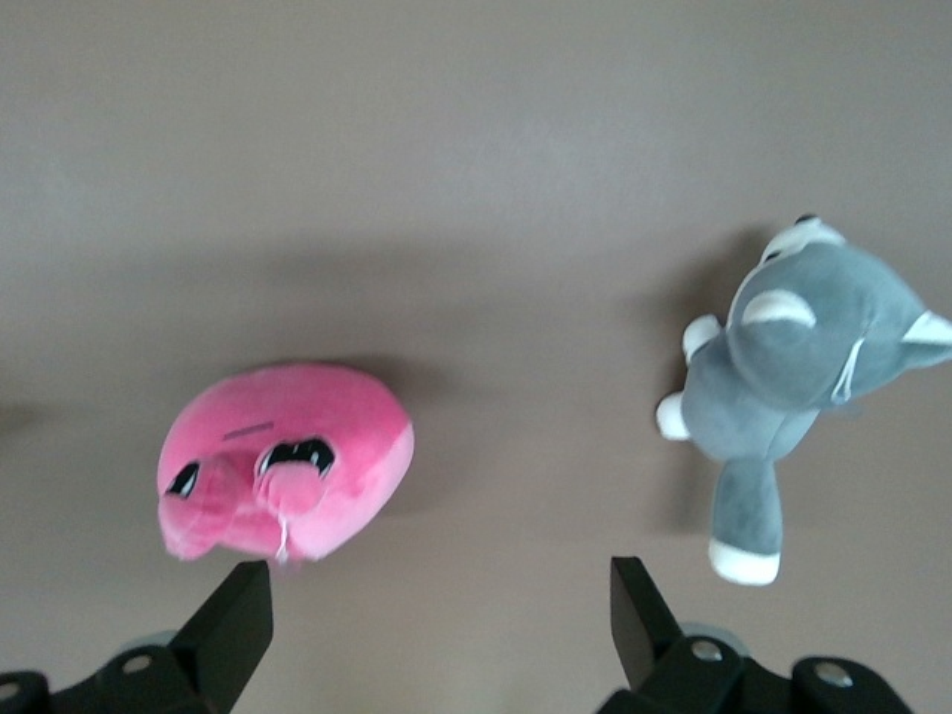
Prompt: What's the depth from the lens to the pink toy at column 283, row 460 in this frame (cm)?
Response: 33.6 centimeters

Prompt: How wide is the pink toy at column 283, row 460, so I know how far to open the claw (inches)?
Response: 6.9 inches

